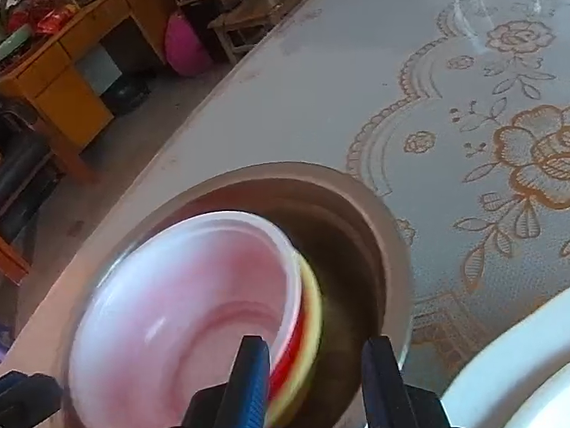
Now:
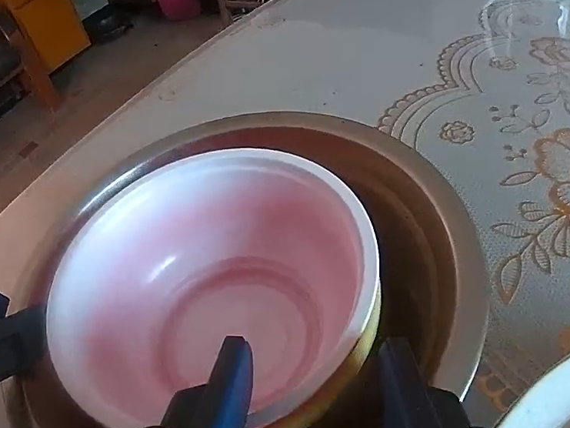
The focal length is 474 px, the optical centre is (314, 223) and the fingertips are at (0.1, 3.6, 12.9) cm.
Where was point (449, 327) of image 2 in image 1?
[384, 327]
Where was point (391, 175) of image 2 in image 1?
[338, 205]
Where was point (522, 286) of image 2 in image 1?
[486, 275]
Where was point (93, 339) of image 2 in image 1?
[109, 391]
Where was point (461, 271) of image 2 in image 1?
[391, 281]
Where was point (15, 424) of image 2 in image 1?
out of view
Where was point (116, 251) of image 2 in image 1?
[118, 320]
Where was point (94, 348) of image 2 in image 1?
[111, 398]
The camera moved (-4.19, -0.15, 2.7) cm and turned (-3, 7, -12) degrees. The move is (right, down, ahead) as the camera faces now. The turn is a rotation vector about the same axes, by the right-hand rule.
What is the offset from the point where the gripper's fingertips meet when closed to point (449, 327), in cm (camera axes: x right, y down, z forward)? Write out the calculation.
In image 1: (384, 327)
Lens distortion: small
Corrected for the turn = (384, 327) rotated by (3, -7, 12) degrees = (305, 307)
Parallax in x = 305 − 449 = -144 px
Pixels from centre = 305 − 314 = -9 px
Depth = (focal length × move right − pixels from centre × move ahead) ÷ parallax = (474 × (-4.19) − (-9) × 2.7) ÷ (-144) = (-1986.06 − (-24.3)) ÷ (-144) = -1961.76 ÷ (-144) = 13.6 cm
Right of the camera ≈ 4.1 cm
Down from the camera ≈ 3.1 cm
From the fingertips = (right, down, depth) − fingertips = (4.1, 3.1, 13.6) − (0.1, 3.6, 12.9) = (4.0, -0.5, 0.7) cm
Between the fingers? maybe
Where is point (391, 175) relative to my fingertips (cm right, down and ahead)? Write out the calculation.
In image 1: (338, 205)
Lens distortion: small
Corrected for the turn = (338, 205) rotated by (3, -7, 12) degrees = (286, 180)
Parallax in x = 286 − 391 = -105 px
Pixels from centre = 286 − 314 = -28 px
Depth = (focal length × move right − pixels from centre × move ahead) ÷ parallax = (474 × (-4.19) − (-28) × 2.7) ÷ (-105) = (-1986.06 − (-75.6)) ÷ (-105) = -1910.46 ÷ (-105) = 18.2 cm
Right of the camera = (x − centre x) × depth ÷ focal length = (391 − 314) × 18.2 ÷ 474 = 3.0 cm
Down from the camera = (y − centre y) × depth ÷ focal length = (175 − 223) × 18.2 ÷ 474 = -1.8 cm
From the fingertips = (right, down, depth) − fingertips = (3.0, -1.8, 18.2) − (0.1, 3.6, 12.9) = (2.9, -5.4, 5.3) cm
Between the fingers? no
